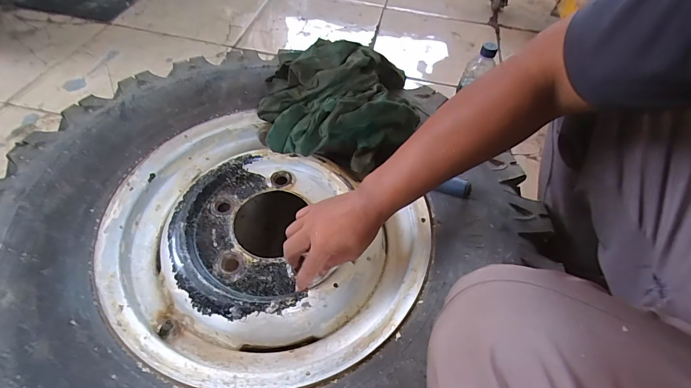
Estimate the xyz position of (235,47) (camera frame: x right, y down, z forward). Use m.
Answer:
(-0.332, -0.442, 1.052)

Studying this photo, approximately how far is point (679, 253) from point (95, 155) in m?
0.70

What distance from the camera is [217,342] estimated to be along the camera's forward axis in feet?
1.41

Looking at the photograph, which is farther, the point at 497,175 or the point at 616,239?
the point at 497,175

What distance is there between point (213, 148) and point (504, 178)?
0.47 meters

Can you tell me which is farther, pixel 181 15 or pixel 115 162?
pixel 181 15

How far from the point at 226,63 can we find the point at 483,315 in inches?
23.88

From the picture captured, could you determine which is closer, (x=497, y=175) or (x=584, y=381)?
(x=584, y=381)

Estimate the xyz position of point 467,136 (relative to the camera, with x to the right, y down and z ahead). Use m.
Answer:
(0.119, -0.056, 0.342)

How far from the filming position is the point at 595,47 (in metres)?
0.26

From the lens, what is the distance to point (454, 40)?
115.1 cm

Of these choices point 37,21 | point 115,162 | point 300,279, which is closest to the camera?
point 300,279

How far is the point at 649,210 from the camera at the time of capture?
1.170 ft

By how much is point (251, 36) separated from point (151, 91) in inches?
23.18

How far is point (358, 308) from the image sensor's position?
46.8cm

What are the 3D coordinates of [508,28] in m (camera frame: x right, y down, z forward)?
(0.561, -0.571, 1.209)

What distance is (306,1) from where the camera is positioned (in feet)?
4.25

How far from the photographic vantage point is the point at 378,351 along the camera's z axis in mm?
388

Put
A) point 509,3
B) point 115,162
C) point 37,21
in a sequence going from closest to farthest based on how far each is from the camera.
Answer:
point 115,162
point 37,21
point 509,3

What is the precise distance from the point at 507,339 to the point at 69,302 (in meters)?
0.44

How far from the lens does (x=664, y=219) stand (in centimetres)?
34.9

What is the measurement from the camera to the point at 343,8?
1.33 m

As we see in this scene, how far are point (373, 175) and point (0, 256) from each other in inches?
16.81
